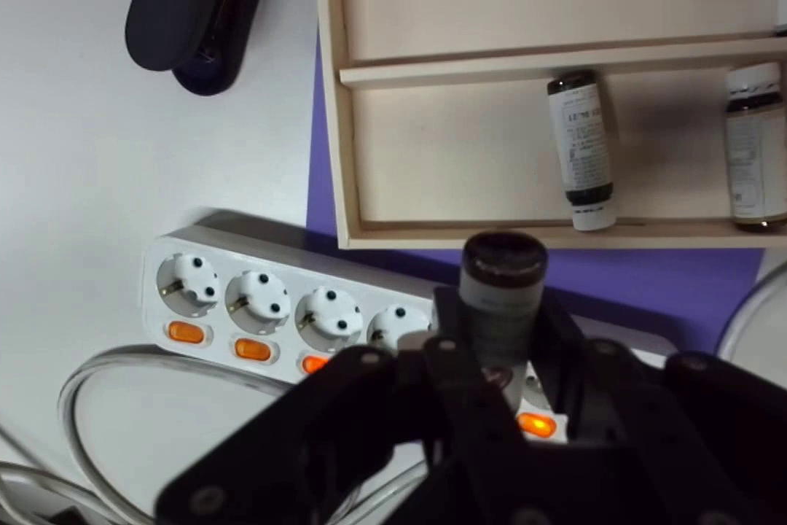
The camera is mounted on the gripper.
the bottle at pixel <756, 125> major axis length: 8.1 cm.
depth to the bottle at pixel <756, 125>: 25.8 cm.
